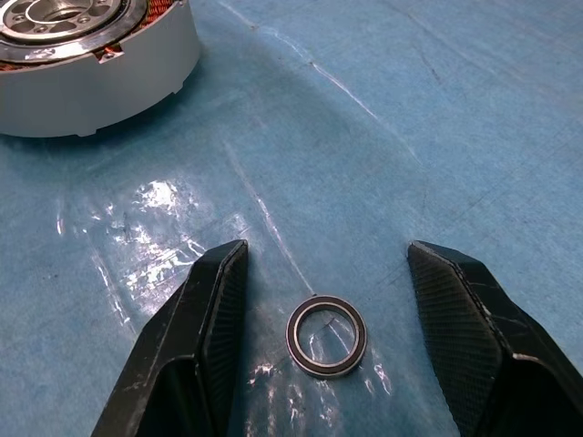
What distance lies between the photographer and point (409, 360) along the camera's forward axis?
8.8 cm

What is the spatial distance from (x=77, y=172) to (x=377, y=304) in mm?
107

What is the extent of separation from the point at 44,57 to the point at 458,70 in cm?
15.1

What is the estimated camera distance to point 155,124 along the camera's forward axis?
0.133m

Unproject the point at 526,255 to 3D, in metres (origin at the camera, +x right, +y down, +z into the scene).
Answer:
(0.069, 0.010, 0.102)

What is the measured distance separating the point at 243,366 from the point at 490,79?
0.470 ft

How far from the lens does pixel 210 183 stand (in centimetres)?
11.9

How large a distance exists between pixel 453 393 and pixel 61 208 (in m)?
0.122

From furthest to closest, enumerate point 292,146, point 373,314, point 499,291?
1. point 292,146
2. point 373,314
3. point 499,291

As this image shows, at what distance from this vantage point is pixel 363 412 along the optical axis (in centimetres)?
8.3

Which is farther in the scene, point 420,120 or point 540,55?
point 540,55

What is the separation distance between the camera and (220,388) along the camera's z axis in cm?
7.2

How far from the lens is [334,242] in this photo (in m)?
0.106

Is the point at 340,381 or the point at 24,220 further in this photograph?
the point at 24,220

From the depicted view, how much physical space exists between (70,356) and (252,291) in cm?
4.9

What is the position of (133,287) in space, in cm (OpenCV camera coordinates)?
(-4.2, 1.9, 10.0)

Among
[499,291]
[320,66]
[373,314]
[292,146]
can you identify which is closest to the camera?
[499,291]

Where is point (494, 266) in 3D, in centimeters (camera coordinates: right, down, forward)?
(5.9, 1.3, 10.1)

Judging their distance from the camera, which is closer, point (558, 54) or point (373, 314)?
point (373, 314)

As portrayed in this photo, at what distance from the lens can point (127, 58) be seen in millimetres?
112

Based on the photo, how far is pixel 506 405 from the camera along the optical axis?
0.203ft

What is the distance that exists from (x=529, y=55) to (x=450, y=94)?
0.157 ft

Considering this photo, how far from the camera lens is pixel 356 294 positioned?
97mm
